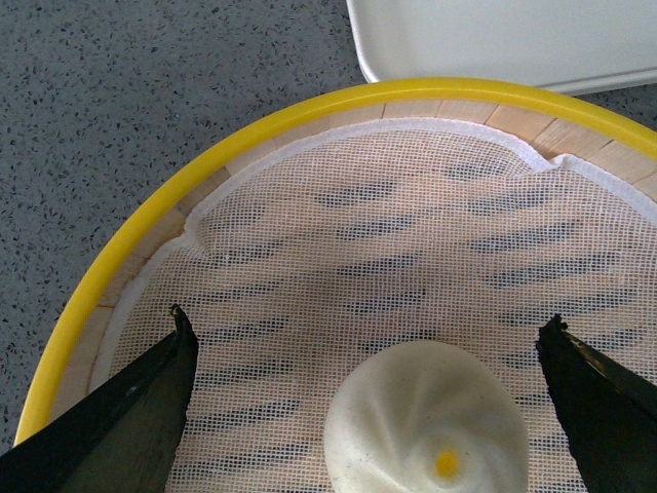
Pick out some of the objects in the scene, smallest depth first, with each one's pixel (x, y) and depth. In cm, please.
1. white dough bun: [387, 424]; 10.4 cm
2. round yellow-rimmed tray: [552, 124]; 12.4 cm
3. white mesh cloth: [332, 250]; 14.5 cm
4. white plastic tray: [567, 46]; 19.1 cm

